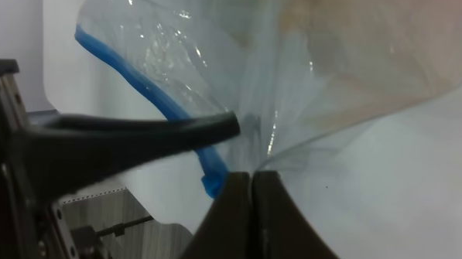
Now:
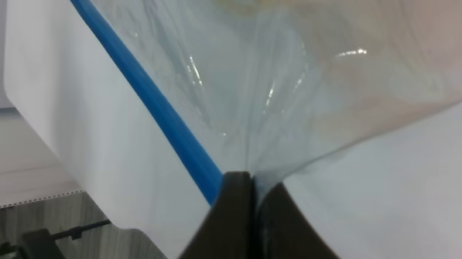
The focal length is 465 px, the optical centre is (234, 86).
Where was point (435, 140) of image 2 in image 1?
out of view
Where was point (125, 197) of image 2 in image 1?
[165, 193]
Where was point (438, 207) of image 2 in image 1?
out of view
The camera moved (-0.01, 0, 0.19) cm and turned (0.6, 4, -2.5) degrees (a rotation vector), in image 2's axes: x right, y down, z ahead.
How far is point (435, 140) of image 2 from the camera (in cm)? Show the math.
Same point in image 1: out of view, so can't triangulate
Depth ~ 20.8 cm
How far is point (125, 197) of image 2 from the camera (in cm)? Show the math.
Same point in image 1: (165, 193)
Lens distortion: small
With the camera's turn undone = (165, 193) rotated by (-0.6, -4, 2.5) degrees = (126, 196)
Disparity in x = 126 - 125 = 1 px, too small to triangulate
Depth ~ 41.2 cm
